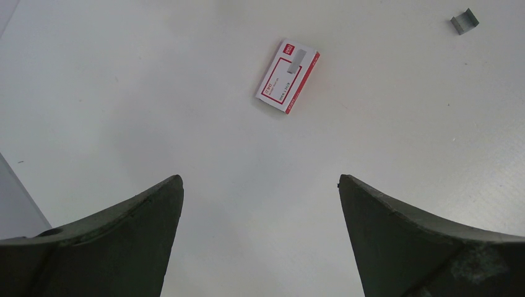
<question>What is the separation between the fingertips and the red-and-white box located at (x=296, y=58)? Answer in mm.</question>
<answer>169</answer>
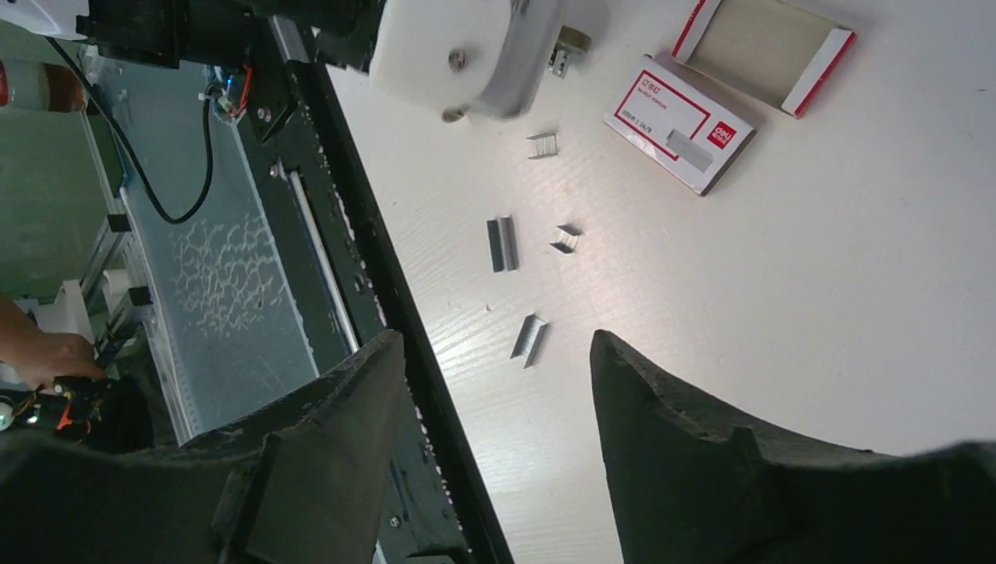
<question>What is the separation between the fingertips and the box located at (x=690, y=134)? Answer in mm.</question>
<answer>161</answer>
